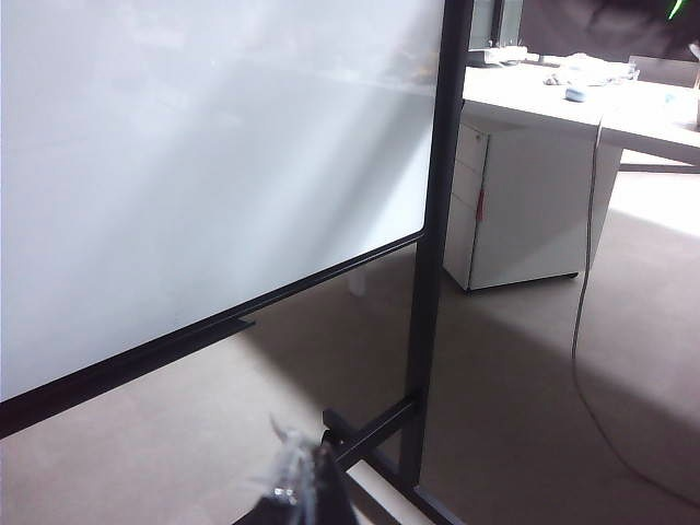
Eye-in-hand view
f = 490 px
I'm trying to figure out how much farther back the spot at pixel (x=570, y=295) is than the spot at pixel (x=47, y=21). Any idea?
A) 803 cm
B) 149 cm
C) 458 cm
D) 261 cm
B)
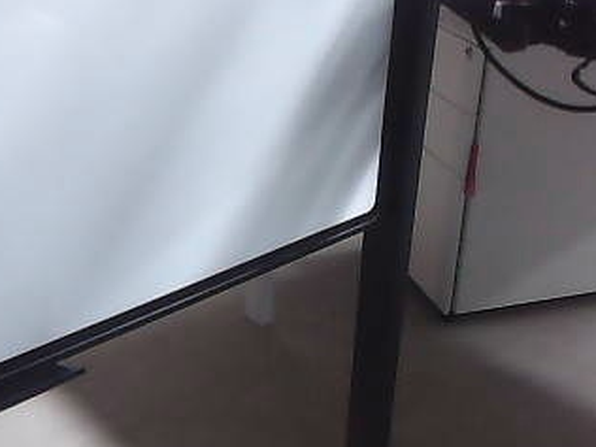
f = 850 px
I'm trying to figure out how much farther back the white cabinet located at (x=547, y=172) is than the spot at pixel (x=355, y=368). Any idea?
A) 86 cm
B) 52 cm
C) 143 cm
A)
